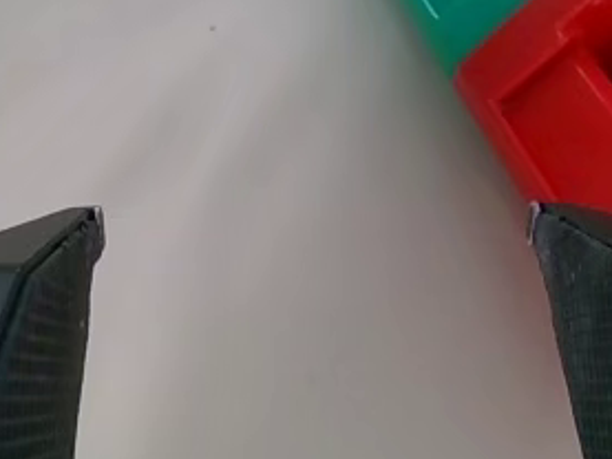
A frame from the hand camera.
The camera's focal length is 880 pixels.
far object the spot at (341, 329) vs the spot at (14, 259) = spot at (341, 329)
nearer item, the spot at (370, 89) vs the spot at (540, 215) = spot at (540, 215)
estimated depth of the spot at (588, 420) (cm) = 9.0
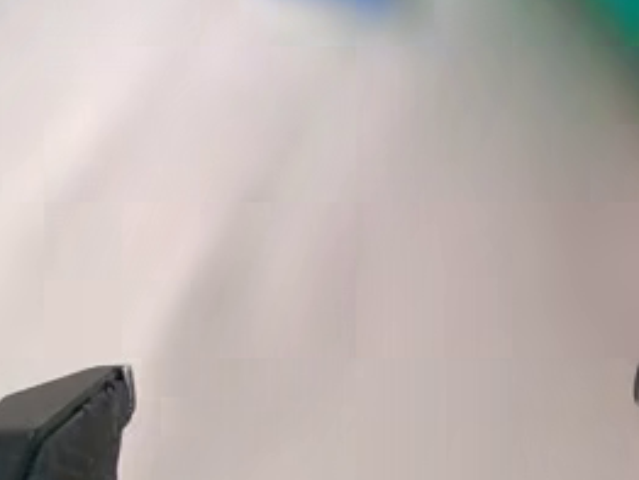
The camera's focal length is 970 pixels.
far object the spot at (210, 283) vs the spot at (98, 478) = spot at (210, 283)
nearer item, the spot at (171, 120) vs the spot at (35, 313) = spot at (35, 313)
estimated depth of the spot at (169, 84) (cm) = 21.5
